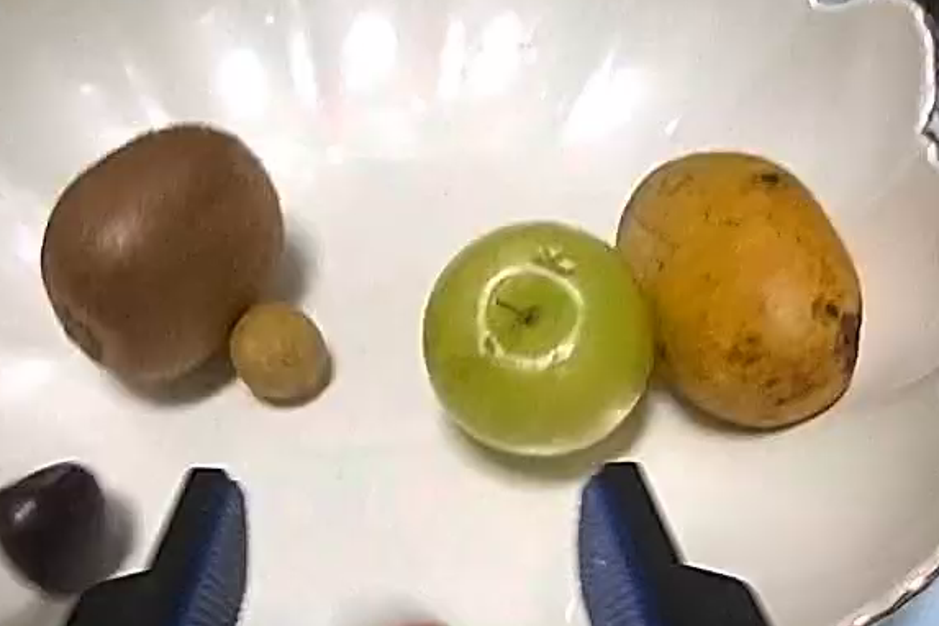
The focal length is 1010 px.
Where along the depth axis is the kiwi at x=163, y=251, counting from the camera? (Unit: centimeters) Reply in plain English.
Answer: In camera coordinates, the kiwi at x=163, y=251 has a depth of 22.0 centimeters.
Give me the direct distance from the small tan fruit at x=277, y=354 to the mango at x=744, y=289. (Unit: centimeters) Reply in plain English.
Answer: distance from the small tan fruit at x=277, y=354 to the mango at x=744, y=289 is roughly 10.5 centimeters
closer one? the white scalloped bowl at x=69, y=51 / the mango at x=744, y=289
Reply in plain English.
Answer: Between the white scalloped bowl at x=69, y=51 and the mango at x=744, y=289, the lens is nearest to the mango.
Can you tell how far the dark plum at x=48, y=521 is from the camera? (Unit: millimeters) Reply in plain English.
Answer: Looking through the camera, the dark plum at x=48, y=521 is about 202 millimeters away.
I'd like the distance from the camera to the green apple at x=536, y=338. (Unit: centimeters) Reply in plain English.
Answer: Along the camera's viewing axis, the green apple at x=536, y=338 is 19.4 centimeters out.
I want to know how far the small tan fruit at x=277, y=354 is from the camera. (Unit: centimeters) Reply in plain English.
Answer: Looking through the camera, the small tan fruit at x=277, y=354 is about 23.0 centimeters away.
